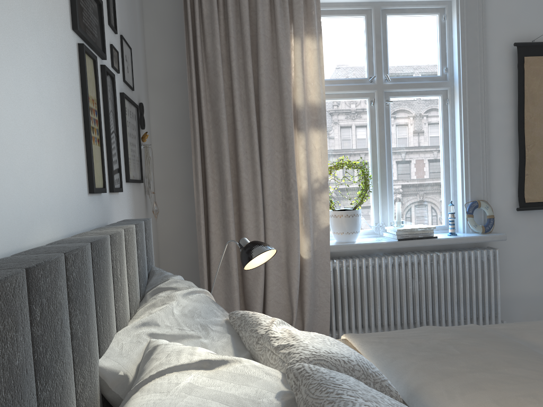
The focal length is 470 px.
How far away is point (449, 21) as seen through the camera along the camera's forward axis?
3.22m

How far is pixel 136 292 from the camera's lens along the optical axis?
58.0 inches

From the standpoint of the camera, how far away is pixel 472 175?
10.5 feet

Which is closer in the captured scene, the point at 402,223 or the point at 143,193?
the point at 143,193

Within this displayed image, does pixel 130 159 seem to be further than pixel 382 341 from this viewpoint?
Yes

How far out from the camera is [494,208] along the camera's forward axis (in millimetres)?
3251

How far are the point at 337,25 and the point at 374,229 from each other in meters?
1.42

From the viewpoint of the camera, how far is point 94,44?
5.59ft

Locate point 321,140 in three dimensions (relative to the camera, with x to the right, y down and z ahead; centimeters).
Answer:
(30, -44, 289)

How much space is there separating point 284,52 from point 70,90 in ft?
5.27

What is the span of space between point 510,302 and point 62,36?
320 centimetres

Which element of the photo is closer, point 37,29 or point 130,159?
point 37,29

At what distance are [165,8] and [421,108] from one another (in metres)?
1.84

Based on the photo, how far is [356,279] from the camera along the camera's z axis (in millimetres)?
3050

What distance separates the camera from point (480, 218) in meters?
3.22

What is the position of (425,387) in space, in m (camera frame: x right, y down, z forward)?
(0.41, 0.47, 1.26)

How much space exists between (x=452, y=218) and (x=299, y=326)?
1239mm

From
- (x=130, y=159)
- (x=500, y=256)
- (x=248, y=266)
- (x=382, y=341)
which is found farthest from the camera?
(x=500, y=256)

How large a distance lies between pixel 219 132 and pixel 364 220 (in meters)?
1.21

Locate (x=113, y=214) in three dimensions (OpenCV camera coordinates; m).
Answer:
(-0.64, 0.01, 1.92)

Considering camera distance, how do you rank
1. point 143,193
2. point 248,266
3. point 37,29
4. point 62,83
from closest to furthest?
point 37,29, point 62,83, point 248,266, point 143,193

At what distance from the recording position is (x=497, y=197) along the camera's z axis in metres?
3.25

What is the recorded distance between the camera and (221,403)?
955 mm
